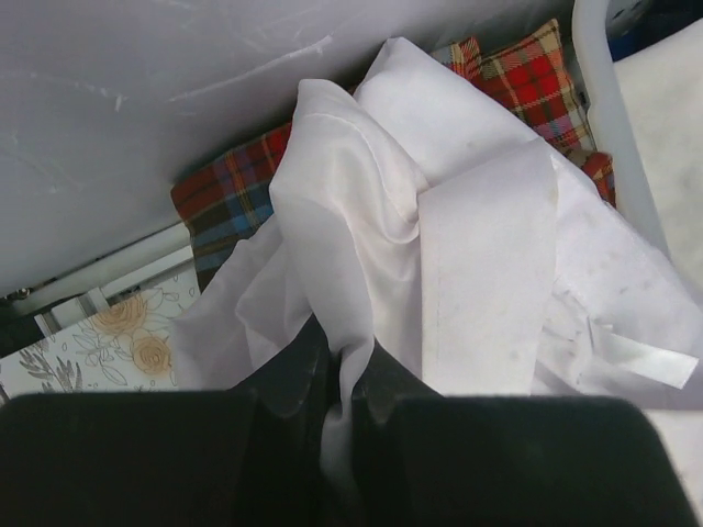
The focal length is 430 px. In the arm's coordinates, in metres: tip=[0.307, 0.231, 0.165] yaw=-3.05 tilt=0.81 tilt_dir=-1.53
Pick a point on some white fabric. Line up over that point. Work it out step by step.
White fabric: pixel (660, 79)
Where the gripper would land: (338, 319)
Gap right in the image ≈ 0.154 m
Gap up in the image ≈ 0.102 m
Image right, in the arm's axes = (cos(yaw), sin(yaw)) = (cos(-3.05), sin(-3.05)) = (-0.996, -0.091)
Image up, in the arm's axes = (-sin(yaw), cos(yaw)) = (0.091, -0.996)
Move = gap right × image right + gap up × image up = 0.154 × (-0.996, -0.091) + 0.102 × (0.091, -0.996) = (-0.144, -0.116) m
New position = tip + move = (0.307, 0.231) + (-0.144, -0.116) = (0.163, 0.115) m
Length of the move = √((-0.144)² + (-0.116)²) = 0.185 m
Lined up to begin with (within 0.02 m)? 0.185 ≥ 0.02, so no
